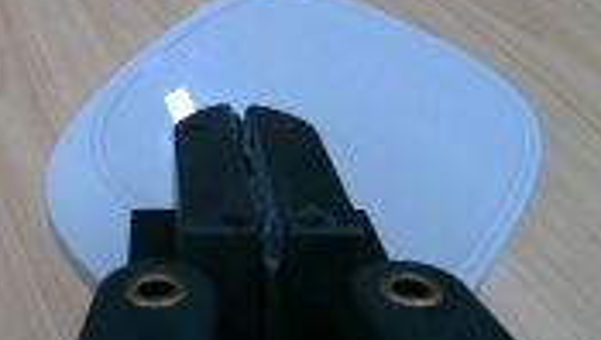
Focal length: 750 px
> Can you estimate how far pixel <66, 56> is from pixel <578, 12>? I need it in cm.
about 24.0 centimetres
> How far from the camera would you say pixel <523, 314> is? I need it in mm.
about 261 millimetres
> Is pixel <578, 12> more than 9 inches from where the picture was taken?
yes
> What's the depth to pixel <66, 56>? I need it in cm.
about 30.2 centimetres
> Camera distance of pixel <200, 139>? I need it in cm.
about 10.9 centimetres
